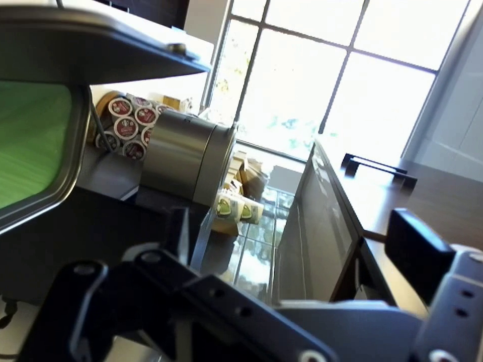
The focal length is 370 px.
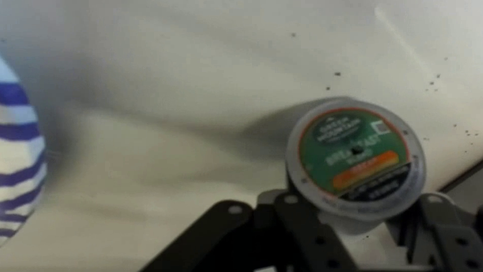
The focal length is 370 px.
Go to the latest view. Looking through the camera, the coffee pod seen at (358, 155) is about 0.4 ft away.
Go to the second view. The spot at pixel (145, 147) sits 0.5 ft from the camera.
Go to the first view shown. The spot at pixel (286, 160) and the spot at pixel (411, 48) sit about 4.4 ft from each other.
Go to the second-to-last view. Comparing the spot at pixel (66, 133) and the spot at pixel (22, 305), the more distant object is the spot at pixel (22, 305).
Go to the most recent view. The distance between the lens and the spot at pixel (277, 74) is 0.4 ft.
